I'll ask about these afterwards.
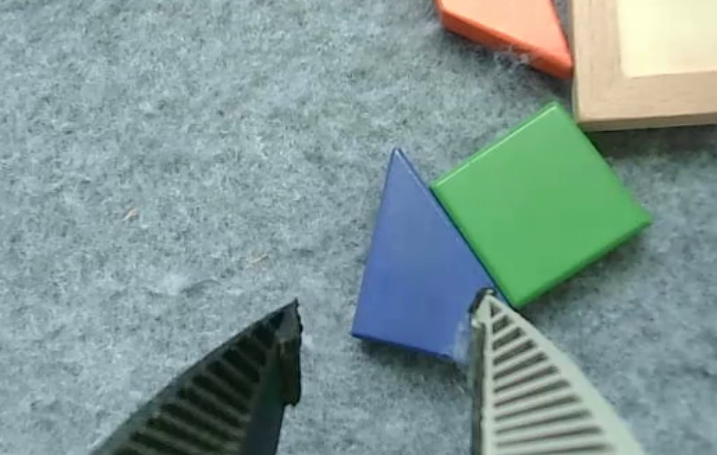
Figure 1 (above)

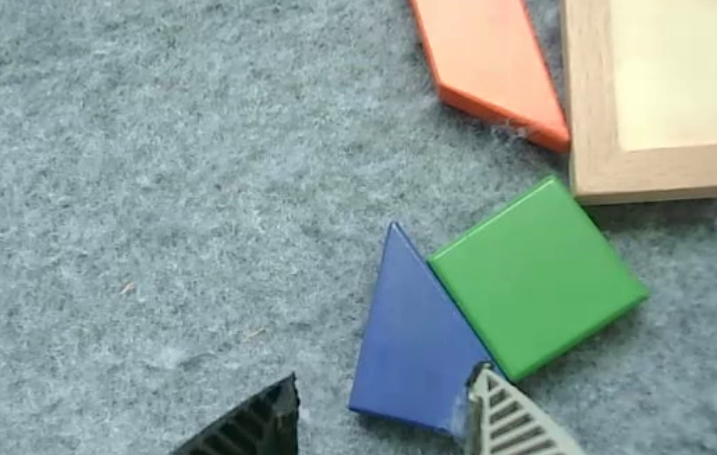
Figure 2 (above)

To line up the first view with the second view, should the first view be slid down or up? Down.
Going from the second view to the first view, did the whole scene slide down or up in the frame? Up.
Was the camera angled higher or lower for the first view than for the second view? Lower.
